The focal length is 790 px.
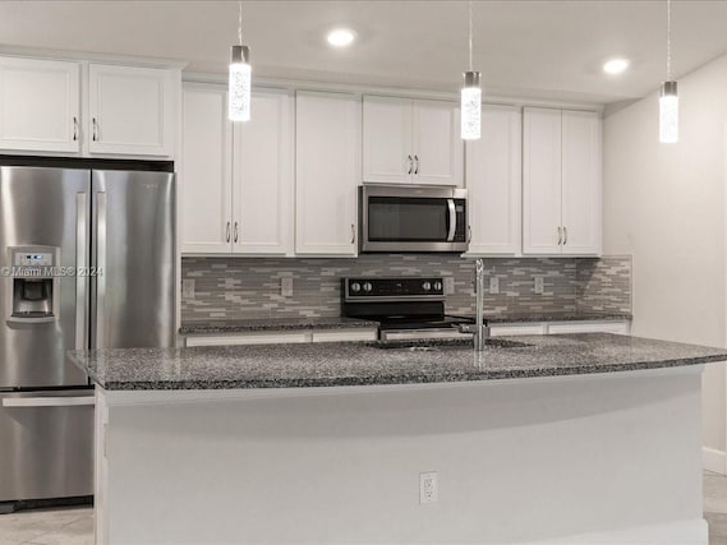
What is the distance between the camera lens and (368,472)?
9.49 feet

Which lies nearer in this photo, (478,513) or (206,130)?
(478,513)

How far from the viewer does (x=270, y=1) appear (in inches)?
147

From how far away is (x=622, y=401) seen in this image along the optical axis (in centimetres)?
329

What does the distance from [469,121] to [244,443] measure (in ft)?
4.45

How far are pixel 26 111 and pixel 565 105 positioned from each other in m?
3.52

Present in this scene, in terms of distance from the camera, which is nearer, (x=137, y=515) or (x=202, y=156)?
(x=137, y=515)

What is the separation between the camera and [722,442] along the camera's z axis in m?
4.75

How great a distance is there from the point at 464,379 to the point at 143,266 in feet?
7.26

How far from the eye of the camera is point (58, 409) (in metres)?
4.05

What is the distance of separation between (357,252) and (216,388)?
2.71 meters

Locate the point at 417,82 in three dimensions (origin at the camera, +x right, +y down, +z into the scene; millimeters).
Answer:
(338, -1201, 4988)

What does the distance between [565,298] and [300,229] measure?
2242 mm

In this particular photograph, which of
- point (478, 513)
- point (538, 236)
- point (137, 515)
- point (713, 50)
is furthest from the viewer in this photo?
point (538, 236)

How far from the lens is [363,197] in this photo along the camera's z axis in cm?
497

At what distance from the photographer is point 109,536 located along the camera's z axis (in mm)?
2542

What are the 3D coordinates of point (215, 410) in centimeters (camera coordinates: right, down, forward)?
(-50, 47, 267)

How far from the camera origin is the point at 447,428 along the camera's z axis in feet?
9.81

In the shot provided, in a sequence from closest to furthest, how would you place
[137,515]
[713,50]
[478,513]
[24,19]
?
[137,515] → [478,513] → [24,19] → [713,50]

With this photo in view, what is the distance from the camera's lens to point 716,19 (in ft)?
13.9

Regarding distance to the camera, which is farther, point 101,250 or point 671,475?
point 101,250

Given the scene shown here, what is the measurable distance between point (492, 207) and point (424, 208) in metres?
0.54

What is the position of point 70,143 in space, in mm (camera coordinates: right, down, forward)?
(-1555, -686, 4167)
